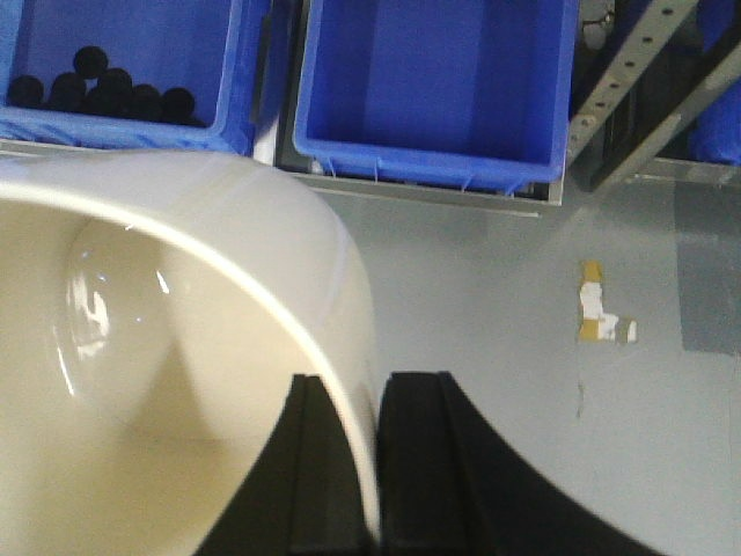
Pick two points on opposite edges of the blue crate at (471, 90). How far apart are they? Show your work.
Actual span: about 34.3 cm
Endpoints: (301, 76), (568, 98)
Apparent span = sqrt((568 - 301)^2 + (98 - 76)^2) = 268 px
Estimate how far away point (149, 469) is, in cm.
17.1
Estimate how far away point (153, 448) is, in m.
0.173
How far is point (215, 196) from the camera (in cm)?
10.7
